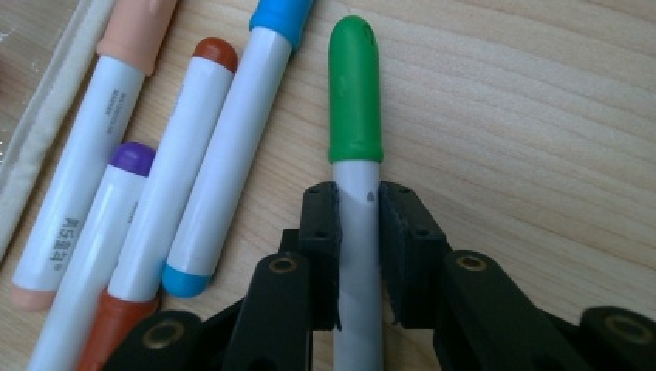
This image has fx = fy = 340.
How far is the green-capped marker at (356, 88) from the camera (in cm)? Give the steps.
True size ≈ 1.2 cm
Edge pixels: (329, 90), (377, 88)
Size in pixels = √((377 − 329)² + (90 − 88)²) = 48 px
Distance = focal length × true size / size in pixels = 340 × 1.2 / 48 = 8.5 cm
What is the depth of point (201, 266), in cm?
10.5
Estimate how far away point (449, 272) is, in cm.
6.4
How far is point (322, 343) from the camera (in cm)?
11.1
